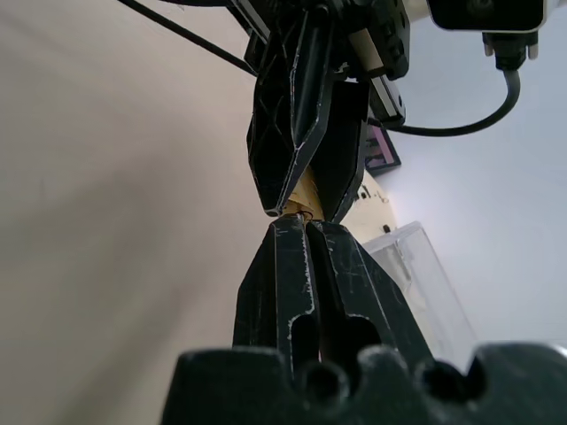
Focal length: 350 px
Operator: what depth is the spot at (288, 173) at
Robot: 107 millimeters
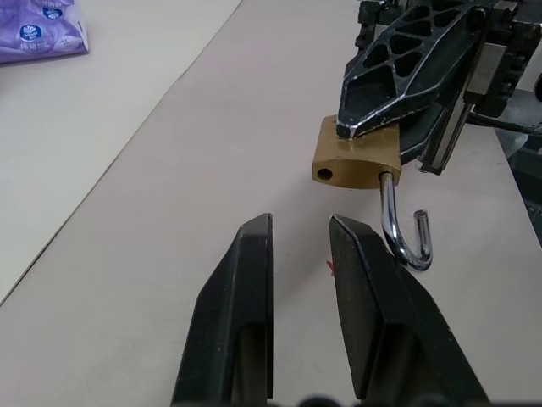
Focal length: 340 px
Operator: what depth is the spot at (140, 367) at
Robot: 186 millimeters
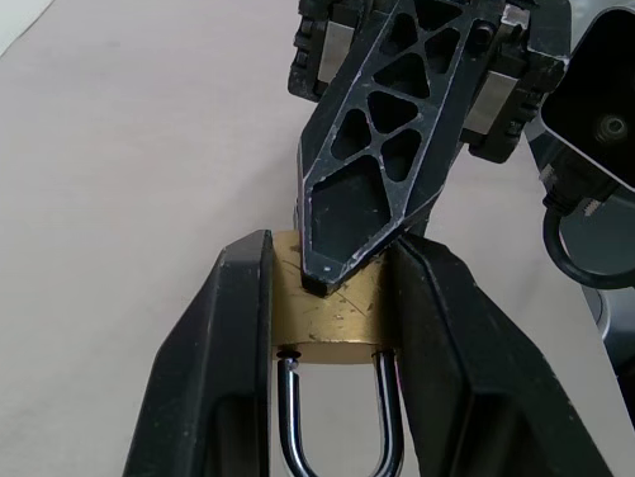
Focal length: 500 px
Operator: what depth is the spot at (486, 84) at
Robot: 115 millimeters
